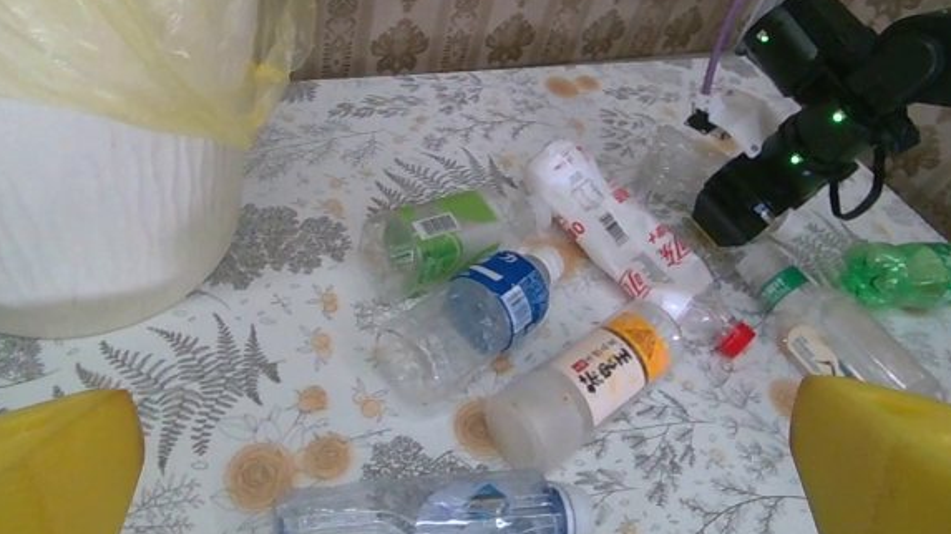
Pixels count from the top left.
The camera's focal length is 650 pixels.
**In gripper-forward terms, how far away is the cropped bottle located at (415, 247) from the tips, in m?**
0.329 metres along the approach axis.

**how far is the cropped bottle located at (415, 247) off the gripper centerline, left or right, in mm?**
Maybe 27 millimetres left.

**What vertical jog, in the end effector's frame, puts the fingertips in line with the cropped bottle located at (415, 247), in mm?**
It's 177 millimetres down.

